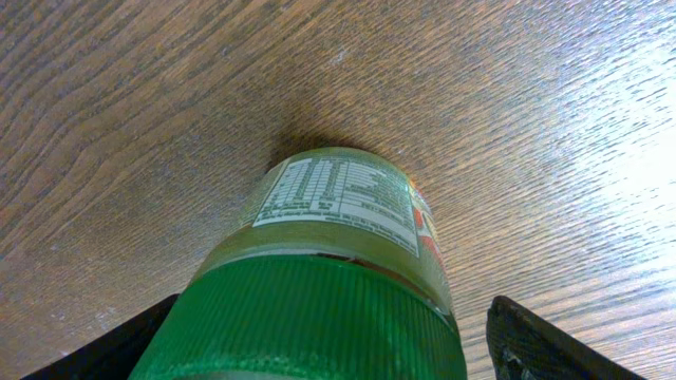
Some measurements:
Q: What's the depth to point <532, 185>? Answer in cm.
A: Maybe 11.8 cm.
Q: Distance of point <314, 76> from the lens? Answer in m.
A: Roughly 0.110 m.
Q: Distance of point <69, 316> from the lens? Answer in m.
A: Estimated at 0.183 m.
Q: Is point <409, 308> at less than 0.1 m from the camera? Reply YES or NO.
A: YES
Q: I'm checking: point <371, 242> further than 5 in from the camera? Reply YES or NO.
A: NO
